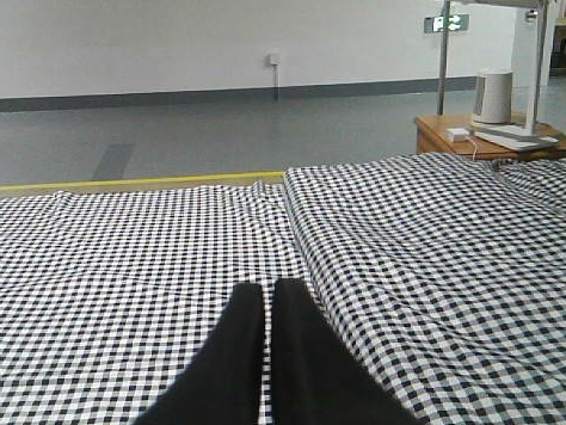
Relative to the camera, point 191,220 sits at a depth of 135.3 cm.
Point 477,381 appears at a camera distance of 70.8 cm.
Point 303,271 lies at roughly 110.6 cm from the camera.
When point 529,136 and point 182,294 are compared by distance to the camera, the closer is point 182,294.
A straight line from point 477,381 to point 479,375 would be 1.2 cm long.
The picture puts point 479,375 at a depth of 71.7 cm.
